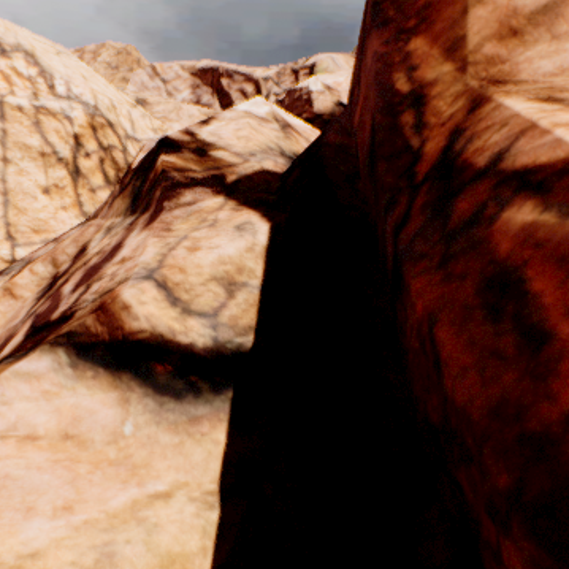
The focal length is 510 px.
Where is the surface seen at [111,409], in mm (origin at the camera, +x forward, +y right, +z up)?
(3697, -1332, -961)

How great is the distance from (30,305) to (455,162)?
482 cm

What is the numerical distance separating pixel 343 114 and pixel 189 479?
4.39 metres

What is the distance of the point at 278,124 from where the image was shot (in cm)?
772

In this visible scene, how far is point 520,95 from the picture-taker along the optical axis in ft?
10.4

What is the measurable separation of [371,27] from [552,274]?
3.28 m

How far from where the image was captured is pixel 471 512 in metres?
2.45

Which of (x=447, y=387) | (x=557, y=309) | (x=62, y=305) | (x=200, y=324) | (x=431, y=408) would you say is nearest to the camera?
(x=557, y=309)

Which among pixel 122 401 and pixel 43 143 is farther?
pixel 43 143

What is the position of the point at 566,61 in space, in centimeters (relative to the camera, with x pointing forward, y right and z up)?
(344, 170, 137)

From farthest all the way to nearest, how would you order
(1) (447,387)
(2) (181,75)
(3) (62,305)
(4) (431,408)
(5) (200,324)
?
1. (2) (181,75)
2. (3) (62,305)
3. (5) (200,324)
4. (4) (431,408)
5. (1) (447,387)

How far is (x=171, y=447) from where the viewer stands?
141 inches

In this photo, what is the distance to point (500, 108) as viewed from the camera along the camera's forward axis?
10.4ft

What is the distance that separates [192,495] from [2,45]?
15.5 m

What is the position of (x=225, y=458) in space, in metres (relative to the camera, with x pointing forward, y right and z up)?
(3.63, -0.45, -1.28)

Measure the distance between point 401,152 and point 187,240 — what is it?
6.32ft

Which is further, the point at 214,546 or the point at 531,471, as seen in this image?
the point at 214,546

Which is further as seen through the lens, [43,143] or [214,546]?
[43,143]

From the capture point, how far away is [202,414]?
3.87 meters

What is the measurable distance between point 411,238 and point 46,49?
16.7 meters

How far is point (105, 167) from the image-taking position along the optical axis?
1479 centimetres

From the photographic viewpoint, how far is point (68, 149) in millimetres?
13692

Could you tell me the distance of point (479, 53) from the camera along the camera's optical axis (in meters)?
3.75
